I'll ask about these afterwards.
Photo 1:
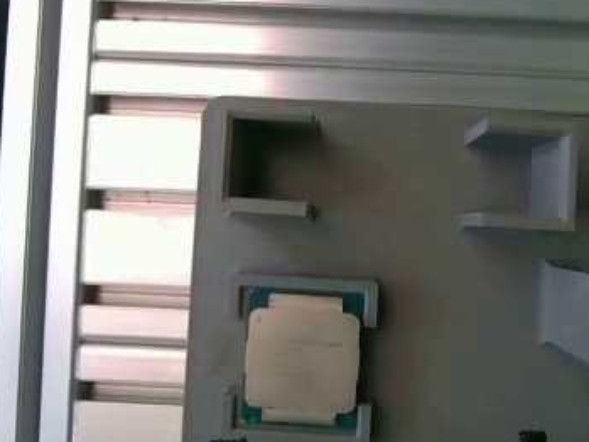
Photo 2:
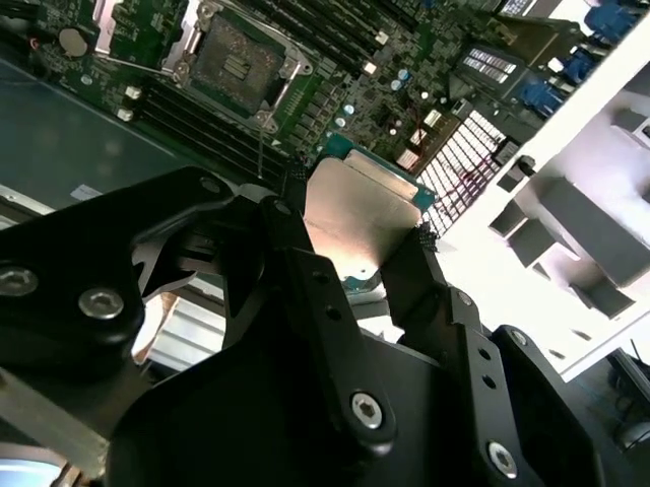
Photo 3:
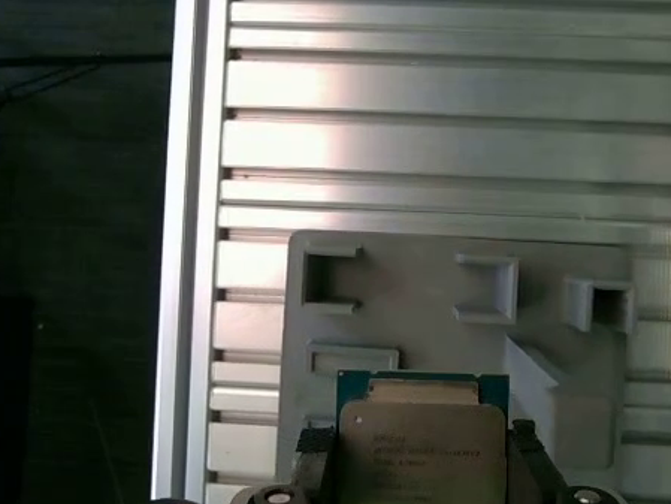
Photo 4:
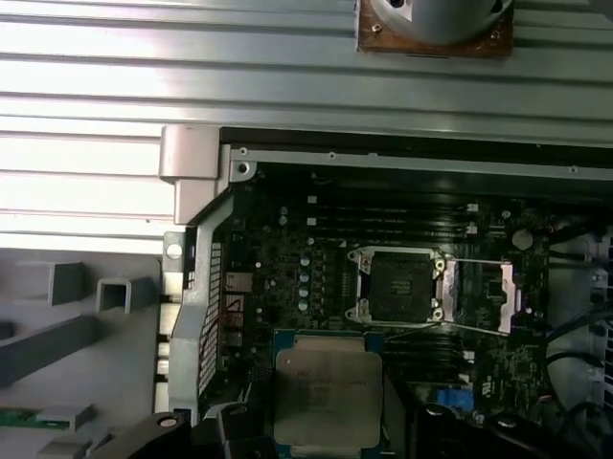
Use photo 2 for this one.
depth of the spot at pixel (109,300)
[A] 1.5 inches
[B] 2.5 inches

[B]

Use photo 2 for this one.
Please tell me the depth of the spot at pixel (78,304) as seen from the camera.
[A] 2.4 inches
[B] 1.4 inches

[A]

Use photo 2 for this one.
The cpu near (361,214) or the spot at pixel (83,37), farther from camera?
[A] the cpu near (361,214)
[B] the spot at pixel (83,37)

[B]

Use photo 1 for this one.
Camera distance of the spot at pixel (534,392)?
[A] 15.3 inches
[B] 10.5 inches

[B]

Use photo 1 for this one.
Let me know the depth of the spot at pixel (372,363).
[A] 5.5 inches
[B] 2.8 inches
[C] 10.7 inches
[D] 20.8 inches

[C]

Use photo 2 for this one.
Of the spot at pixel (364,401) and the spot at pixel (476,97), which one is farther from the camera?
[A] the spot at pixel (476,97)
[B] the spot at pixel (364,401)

[A]

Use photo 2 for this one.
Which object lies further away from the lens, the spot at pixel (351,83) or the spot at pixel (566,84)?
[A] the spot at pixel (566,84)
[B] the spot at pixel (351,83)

[B]

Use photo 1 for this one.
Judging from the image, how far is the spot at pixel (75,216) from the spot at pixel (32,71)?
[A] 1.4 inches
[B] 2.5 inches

[B]

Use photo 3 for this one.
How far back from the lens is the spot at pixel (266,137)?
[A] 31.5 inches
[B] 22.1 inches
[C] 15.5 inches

[C]

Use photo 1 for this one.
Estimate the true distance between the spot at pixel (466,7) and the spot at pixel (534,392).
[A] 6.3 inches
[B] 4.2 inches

[A]

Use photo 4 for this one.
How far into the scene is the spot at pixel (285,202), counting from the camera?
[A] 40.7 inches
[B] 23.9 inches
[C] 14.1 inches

[C]

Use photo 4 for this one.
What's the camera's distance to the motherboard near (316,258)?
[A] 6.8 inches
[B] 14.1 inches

[B]

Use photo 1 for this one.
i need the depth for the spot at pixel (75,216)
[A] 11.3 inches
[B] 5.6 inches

[A]

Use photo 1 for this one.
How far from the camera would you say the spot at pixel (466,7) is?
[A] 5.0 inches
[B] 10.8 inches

[B]

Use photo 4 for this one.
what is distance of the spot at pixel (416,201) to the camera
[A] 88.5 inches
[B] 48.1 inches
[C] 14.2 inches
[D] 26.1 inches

[C]

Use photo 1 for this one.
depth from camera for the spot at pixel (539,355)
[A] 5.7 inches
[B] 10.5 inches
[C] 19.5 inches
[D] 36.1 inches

[B]

